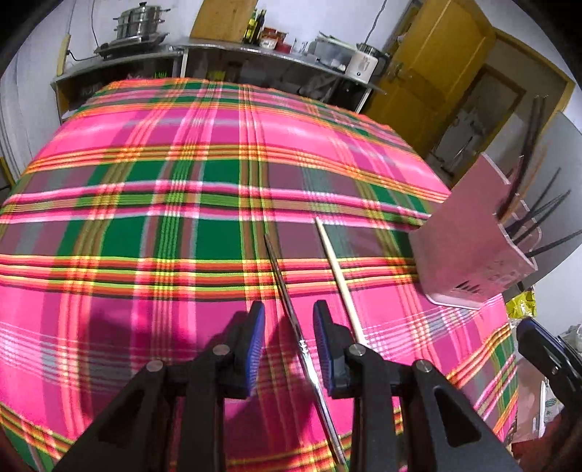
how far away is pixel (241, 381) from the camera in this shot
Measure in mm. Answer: 69 millimetres
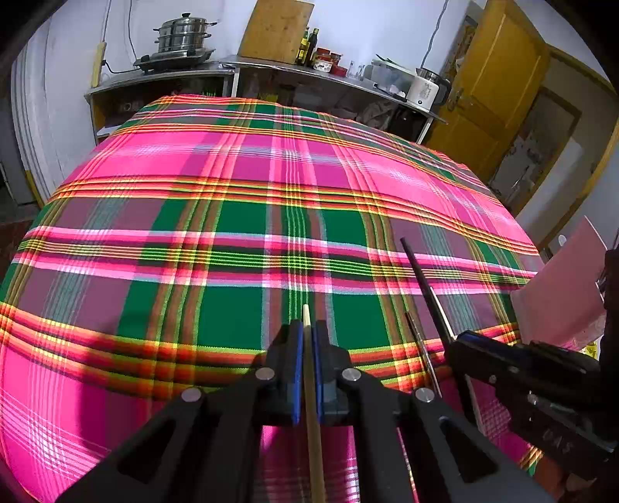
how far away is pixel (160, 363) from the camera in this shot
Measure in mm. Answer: 95 millimetres
